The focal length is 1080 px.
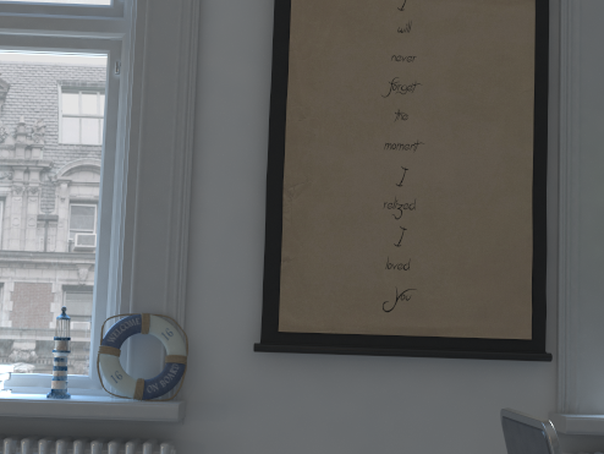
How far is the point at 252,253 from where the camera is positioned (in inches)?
115

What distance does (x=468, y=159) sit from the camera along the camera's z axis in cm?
292

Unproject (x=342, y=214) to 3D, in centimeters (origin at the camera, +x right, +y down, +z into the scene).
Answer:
(11, -3, 290)

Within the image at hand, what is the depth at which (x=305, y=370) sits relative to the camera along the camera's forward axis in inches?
114

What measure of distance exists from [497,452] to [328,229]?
29.2 inches

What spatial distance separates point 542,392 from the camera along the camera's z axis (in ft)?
9.50

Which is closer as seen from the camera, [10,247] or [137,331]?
[137,331]

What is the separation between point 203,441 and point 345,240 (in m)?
0.65

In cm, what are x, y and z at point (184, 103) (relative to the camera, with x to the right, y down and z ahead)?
(-32, -34, 295)

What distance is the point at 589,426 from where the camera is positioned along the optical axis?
2702mm

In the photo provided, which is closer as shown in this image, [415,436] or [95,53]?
[415,436]

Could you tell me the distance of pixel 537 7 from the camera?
297cm

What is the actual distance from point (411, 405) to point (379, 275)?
36 centimetres

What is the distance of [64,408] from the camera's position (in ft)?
8.84

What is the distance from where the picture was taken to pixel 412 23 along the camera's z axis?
2954mm

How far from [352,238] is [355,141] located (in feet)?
0.86

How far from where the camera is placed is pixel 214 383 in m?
2.89

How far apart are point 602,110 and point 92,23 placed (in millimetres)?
1442

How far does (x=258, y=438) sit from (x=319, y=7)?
3.84 ft

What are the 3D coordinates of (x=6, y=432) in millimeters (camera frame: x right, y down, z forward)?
(-775, 539, 2870)
